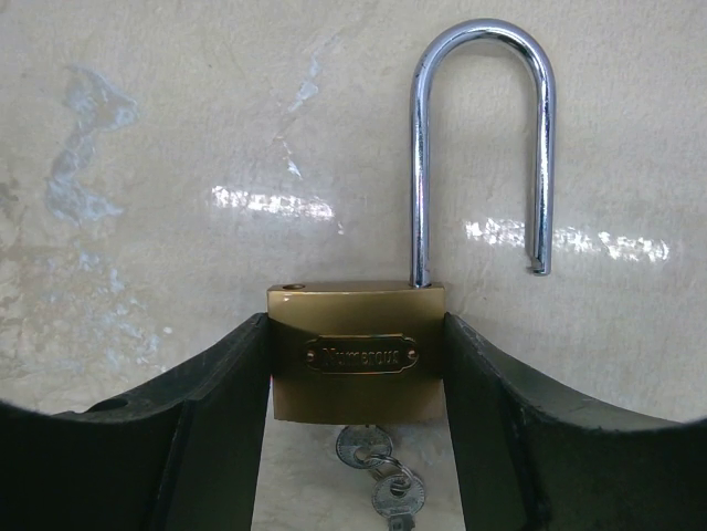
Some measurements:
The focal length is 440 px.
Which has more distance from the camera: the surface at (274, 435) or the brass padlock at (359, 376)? The more distant is the surface at (274, 435).
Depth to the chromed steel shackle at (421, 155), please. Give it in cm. Somewhere near 14.6 cm.
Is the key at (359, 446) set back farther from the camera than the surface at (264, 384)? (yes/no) Yes.
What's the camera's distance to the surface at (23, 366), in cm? 17.6 cm from the camera.
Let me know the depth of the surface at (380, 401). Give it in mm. I'd say 142 mm.
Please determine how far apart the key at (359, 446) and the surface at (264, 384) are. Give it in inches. About 2.1 in.
